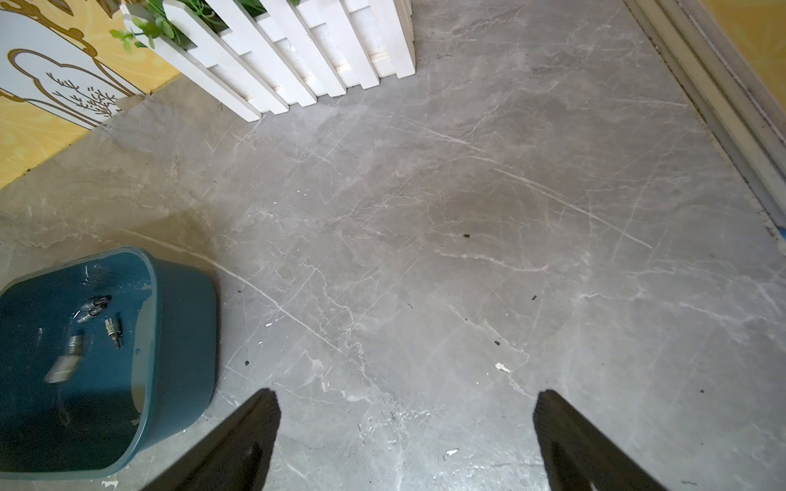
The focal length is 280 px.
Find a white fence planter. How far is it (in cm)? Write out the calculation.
Pixel: (315, 48)
Edges: (166, 60), (414, 60)
Apparent size = 414 - 166 = 248 px
True size ~ 21.9 cm
Distance = focal length * true size / apparent size = 280 * 21.9 / 248 = 24.7 cm
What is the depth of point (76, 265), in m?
0.260
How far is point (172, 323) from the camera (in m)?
0.228
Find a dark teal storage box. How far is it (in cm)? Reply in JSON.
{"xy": [77, 425], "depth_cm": 30.3}
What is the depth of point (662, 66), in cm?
21.1
